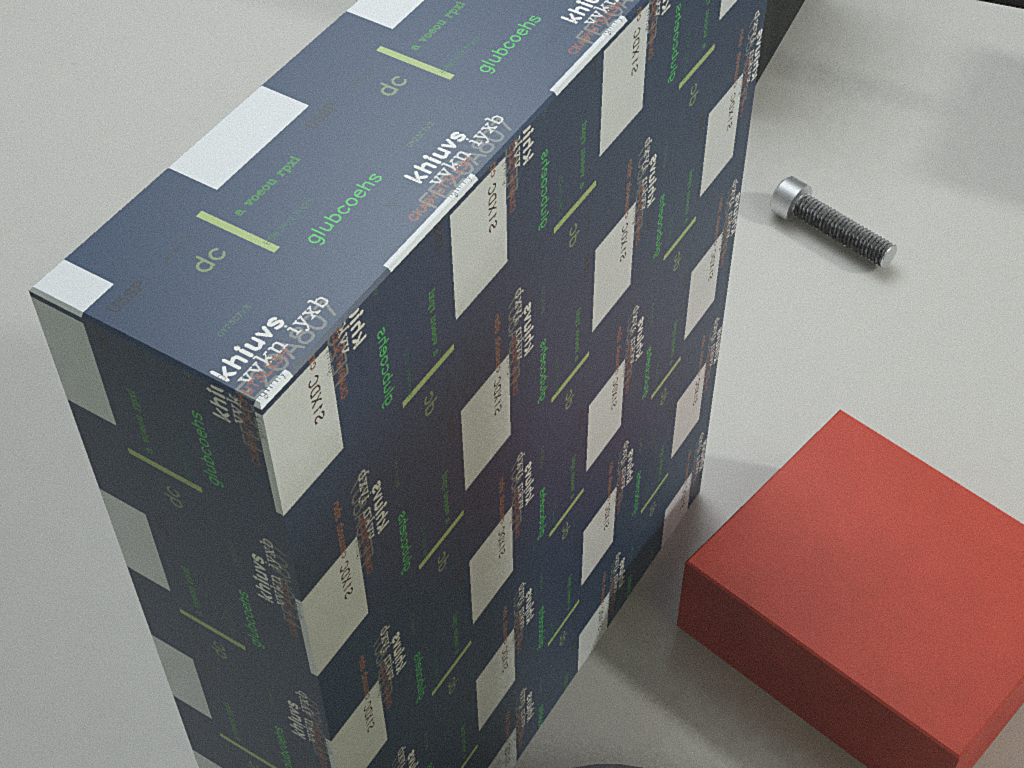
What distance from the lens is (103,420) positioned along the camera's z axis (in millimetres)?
324

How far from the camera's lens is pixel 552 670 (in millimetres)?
529

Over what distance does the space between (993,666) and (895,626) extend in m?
0.03

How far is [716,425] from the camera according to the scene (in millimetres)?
634

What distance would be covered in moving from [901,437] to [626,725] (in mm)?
174

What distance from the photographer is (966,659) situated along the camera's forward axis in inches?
20.23

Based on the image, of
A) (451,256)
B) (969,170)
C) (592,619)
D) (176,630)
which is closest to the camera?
(451,256)

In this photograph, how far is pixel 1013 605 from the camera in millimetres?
527

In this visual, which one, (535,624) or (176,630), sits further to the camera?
(535,624)

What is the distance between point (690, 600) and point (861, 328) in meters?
0.17

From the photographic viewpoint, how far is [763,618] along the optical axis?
1.724 feet

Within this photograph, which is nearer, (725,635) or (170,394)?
(170,394)

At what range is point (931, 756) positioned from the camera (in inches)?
19.76

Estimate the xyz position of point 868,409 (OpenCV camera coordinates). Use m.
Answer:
(0.146, 0.010, 0.639)

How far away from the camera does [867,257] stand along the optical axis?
68.5 cm

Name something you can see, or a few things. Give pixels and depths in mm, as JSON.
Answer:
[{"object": "bolt", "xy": [829, 221], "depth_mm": 692}]

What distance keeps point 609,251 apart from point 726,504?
225 mm

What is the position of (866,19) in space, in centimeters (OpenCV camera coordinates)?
(18.4, -18.9, 80.8)
